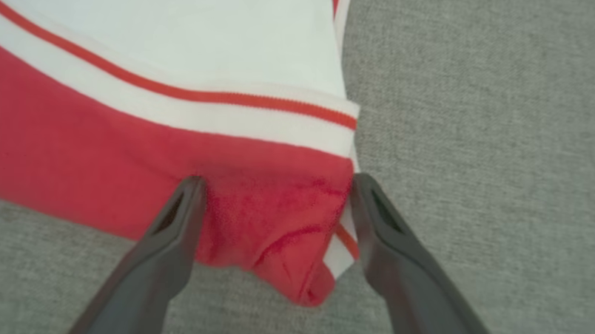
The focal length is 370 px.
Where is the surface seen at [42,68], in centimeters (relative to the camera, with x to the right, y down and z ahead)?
(-8.0, -3.1, 10.6)

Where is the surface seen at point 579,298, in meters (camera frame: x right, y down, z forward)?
(0.086, 0.040, 0.119)

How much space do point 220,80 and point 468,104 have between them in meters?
0.085

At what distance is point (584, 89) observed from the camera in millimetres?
142

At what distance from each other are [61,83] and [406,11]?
12.3 centimetres

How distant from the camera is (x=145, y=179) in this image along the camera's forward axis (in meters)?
0.107

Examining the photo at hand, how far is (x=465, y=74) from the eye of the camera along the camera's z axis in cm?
13.5

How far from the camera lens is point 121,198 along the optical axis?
10.6cm

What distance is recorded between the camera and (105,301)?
0.210 ft

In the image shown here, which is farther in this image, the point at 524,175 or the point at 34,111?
the point at 524,175

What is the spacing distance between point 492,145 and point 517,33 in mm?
50

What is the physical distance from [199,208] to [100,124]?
43 mm

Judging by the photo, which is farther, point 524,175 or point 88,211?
point 524,175

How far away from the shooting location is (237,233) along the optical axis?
0.345ft

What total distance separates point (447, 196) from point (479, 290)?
0.029 meters

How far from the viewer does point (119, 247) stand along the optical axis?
0.103 m

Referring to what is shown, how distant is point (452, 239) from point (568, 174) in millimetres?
49

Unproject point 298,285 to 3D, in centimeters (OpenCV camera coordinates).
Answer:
(0.0, 3.2, 10.1)

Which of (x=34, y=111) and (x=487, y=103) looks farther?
(x=487, y=103)

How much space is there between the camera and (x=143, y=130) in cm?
10.6

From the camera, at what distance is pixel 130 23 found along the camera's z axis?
119 millimetres
